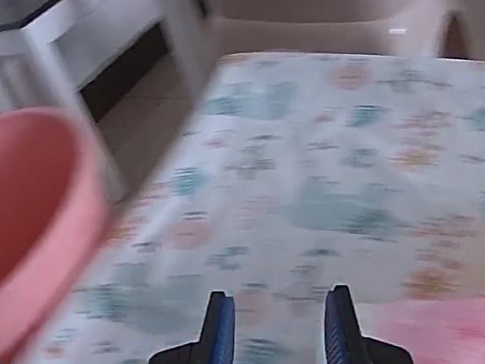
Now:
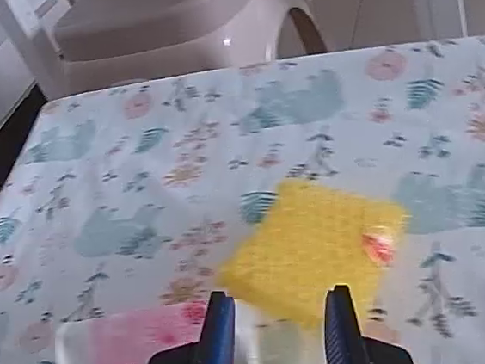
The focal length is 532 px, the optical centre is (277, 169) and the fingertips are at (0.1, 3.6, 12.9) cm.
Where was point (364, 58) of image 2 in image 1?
out of view
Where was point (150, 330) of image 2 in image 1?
[449, 321]
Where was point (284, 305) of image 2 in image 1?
out of view
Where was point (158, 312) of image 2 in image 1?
[458, 304]
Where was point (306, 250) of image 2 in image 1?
out of view
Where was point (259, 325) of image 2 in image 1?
out of view
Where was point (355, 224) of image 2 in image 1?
out of view
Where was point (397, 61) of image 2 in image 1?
out of view
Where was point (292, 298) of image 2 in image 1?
out of view
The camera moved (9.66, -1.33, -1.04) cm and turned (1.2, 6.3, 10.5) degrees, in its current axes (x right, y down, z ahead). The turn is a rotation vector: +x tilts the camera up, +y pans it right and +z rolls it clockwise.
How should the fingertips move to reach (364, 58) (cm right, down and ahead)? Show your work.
Match in image 1: out of view, so can't triangulate
Depth ≈ 31.5 cm
Right of the camera ≈ 5.3 cm
Down from the camera ≈ -6.7 cm
Offset = (right, down, depth) - fingertips = (5.3, -6.7, 31.5) - (0.1, 3.6, 12.9) = (5.2, -10.3, 18.6) cm
Between the fingers? no
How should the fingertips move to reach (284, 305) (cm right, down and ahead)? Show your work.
Match in image 1: out of view, so can't triangulate
Depth ≈ 18.7 cm
Right of the camera = (x - centre x) × depth / focal length = (284 - 277) × 18.7 / 532 = 0.2 cm
Down from the camera = (y - centre y) × depth / focal length = (305 - 169) × 18.7 / 532 = 4.8 cm
Offset = (right, down, depth) - fingertips = (0.2, 4.8, 18.7) - (0.1, 3.6, 12.9) = (0.1, 1.2, 5.8) cm
Between the fingers? no
